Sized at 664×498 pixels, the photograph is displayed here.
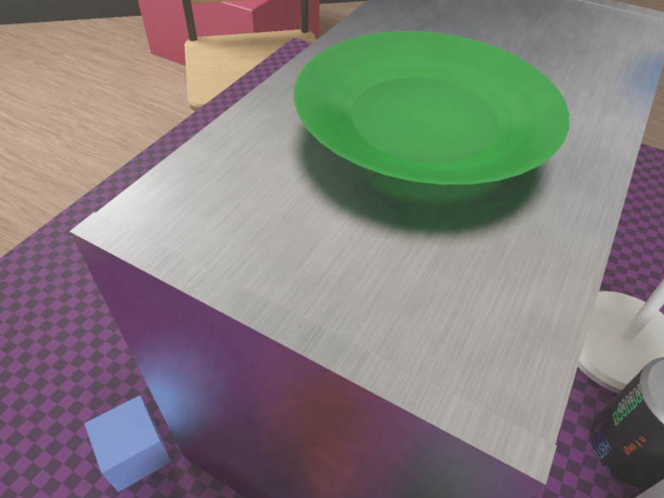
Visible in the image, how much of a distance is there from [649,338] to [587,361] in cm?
8.0

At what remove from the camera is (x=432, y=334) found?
0.215 meters

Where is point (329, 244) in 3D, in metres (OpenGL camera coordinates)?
(-0.001, 0.002, -0.247)

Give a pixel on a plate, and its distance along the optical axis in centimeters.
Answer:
(431, 107), 32.0 centimeters

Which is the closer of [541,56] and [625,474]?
[541,56]

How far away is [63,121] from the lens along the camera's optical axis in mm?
2183

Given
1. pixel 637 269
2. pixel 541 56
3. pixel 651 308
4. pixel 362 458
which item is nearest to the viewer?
pixel 362 458

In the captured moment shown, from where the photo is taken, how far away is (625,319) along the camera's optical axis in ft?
1.848

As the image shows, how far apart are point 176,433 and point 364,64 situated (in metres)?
0.318

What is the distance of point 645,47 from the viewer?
1.276 ft

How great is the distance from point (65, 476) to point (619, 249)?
0.664m

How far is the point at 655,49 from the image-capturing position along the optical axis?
387mm

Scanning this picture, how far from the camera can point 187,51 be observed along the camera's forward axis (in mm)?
1686

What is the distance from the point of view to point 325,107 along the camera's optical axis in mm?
303

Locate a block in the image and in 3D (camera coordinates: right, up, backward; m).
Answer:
[127,443], at (-0.169, -0.161, -0.429)

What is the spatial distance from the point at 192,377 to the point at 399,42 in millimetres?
253

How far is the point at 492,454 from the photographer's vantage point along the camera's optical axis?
18.3cm

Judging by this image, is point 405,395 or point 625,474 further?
point 625,474

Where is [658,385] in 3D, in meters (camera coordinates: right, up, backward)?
(0.258, -0.108, -0.411)
